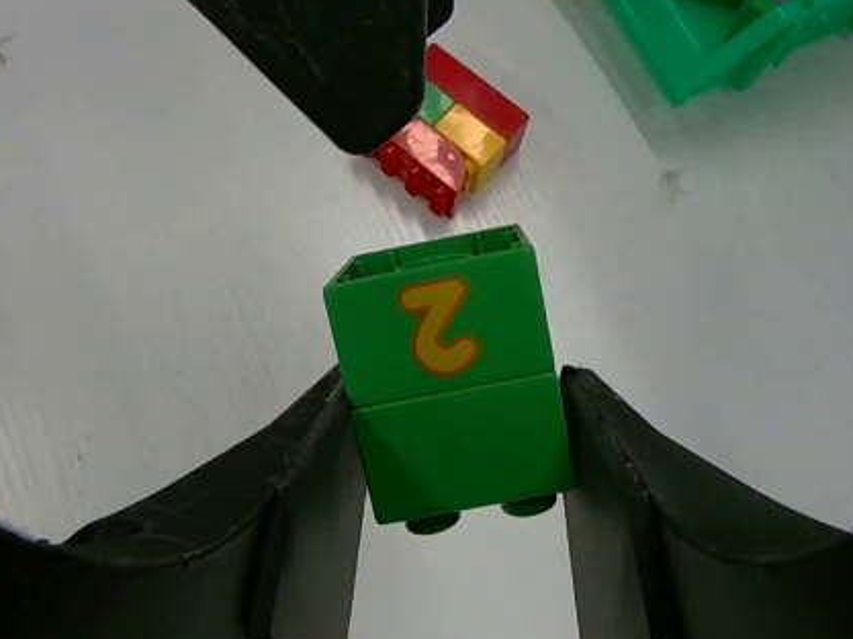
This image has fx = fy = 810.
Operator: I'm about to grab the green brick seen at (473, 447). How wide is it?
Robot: around 0.019 metres
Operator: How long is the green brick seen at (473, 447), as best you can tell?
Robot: around 0.031 metres
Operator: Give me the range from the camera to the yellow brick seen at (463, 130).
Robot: around 0.390 metres
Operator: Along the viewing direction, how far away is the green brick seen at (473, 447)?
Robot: around 0.123 metres
